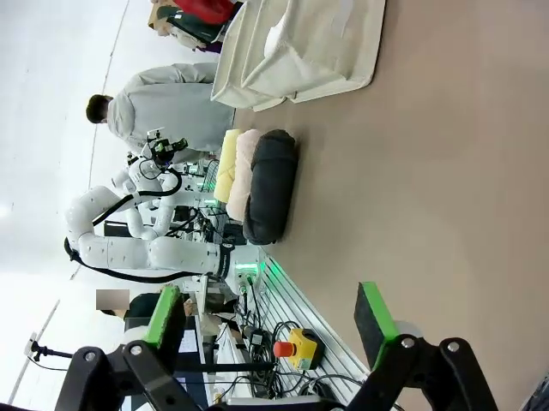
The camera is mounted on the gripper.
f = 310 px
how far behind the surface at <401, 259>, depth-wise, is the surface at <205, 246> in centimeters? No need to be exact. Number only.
80
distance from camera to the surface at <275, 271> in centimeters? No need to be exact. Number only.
97
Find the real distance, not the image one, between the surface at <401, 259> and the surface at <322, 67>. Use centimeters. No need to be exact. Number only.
24
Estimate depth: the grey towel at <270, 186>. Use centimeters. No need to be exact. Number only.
54
